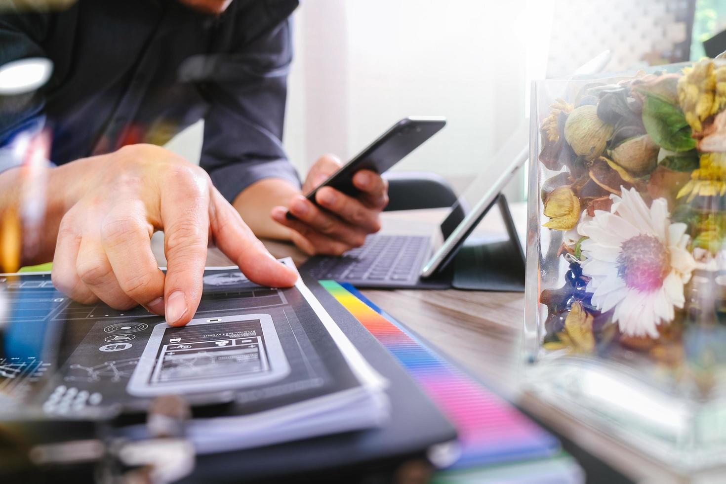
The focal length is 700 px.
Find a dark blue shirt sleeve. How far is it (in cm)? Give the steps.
Position in the image: (248, 113)
Edges: (230, 202), (263, 30)
Apparent size = sqrt((263 - 230)**2 + (202 - 30)**2) = 175 px
Real size ~ 21.7 cm
Depth = focal length * real size / apparent size = 700 * 21.7 / 175 = 86.8 cm
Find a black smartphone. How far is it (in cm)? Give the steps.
Position in the image: (383, 152)
Edges: (287, 215), (438, 116)
Apparent size = sqrt((438 - 287)**2 + (215 - 116)**2) = 181 px
Real size ~ 15.1 cm
Depth = focal length * real size / apparent size = 700 * 15.1 / 181 = 58.4 cm
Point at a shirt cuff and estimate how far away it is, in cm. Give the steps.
Position in the image: (250, 175)
Edges: (212, 181), (294, 168)
Apparent size = sqrt((294 - 212)**2 + (181 - 168)**2) = 83 px
Real size ~ 9.7 cm
Depth = focal length * real size / apparent size = 700 * 9.7 / 83 = 81.8 cm
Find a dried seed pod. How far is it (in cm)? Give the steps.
Position in the image: (587, 132)
Edges: (579, 107), (596, 157)
Apparent size = sqrt((596 - 579)**2 + (157 - 107)**2) = 53 px
Real size ~ 2.6 cm
Depth = focal length * real size / apparent size = 700 * 2.6 / 53 = 34.3 cm
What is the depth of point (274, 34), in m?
0.871
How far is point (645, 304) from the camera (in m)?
0.331
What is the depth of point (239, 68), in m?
0.864
